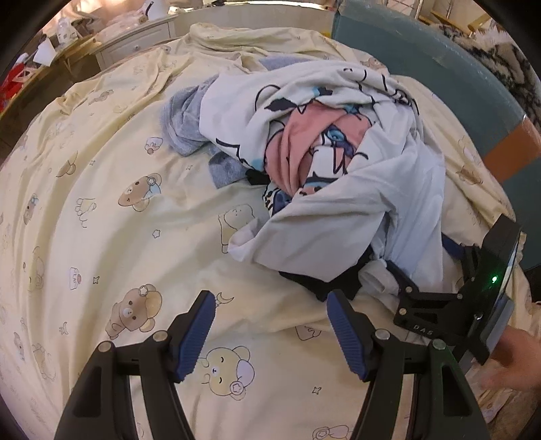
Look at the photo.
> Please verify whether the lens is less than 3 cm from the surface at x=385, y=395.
No.
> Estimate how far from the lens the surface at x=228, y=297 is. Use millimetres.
176 mm.
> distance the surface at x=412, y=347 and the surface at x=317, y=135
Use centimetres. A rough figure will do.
16 cm.
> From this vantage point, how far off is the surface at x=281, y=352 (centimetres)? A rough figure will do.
16 cm.
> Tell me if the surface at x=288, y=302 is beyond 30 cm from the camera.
No.
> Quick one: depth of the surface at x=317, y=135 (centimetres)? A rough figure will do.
15 cm.
